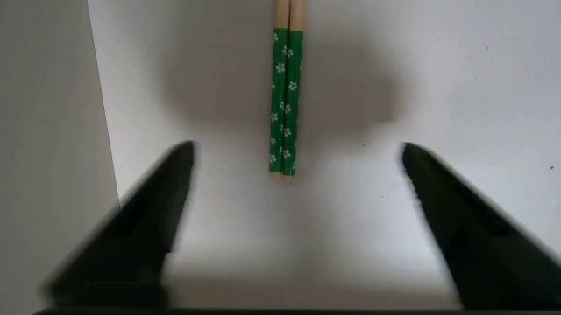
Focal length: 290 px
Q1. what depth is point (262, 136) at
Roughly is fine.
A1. That's 162mm.

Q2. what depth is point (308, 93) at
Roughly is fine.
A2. That's 152mm.

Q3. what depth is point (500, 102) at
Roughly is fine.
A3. That's 148mm.

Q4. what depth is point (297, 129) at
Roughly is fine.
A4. That's 158mm.

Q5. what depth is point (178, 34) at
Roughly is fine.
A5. That's 145mm.

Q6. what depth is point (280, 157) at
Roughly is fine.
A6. That's 158mm.

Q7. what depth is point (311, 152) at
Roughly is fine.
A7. About 163mm.

